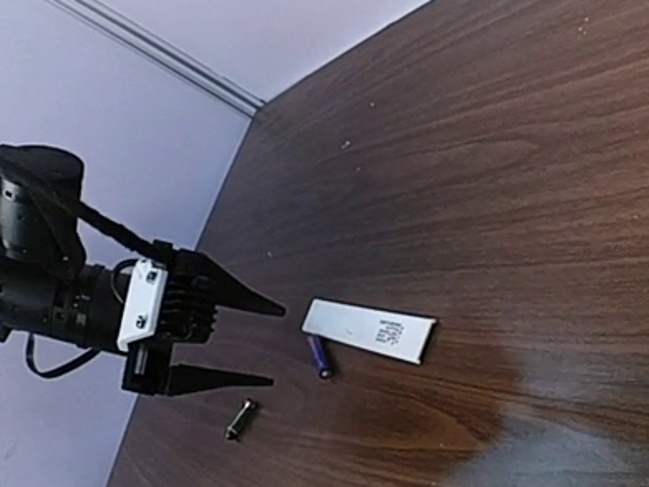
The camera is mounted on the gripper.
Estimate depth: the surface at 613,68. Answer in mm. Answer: 303
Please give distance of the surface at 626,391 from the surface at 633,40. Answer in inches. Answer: 8.5
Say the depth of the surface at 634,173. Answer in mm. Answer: 261
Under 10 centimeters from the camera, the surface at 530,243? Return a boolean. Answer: False
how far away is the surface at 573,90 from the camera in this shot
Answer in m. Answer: 0.327
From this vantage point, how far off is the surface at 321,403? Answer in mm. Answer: 399
